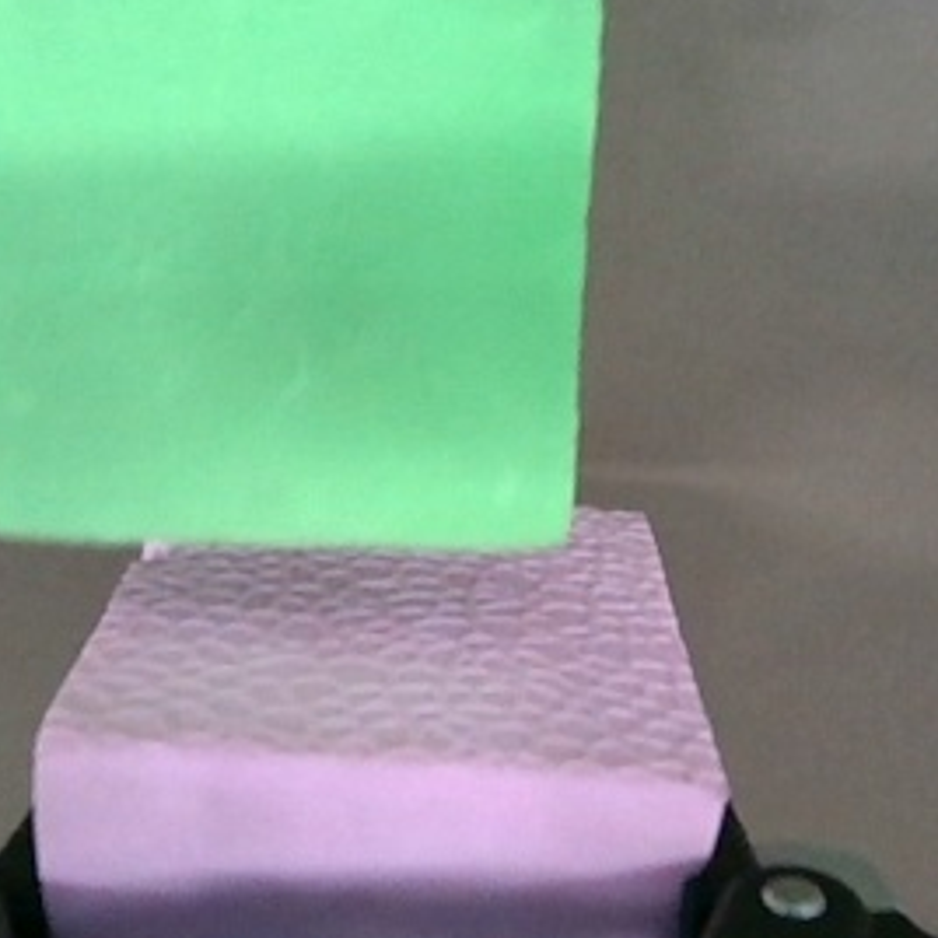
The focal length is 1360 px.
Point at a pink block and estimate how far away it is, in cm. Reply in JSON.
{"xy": [379, 813], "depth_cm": 10.5}
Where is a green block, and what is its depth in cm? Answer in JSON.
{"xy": [278, 159], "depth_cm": 12.6}
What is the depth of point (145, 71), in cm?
12.4
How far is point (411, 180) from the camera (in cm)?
12.7
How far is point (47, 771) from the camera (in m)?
0.105
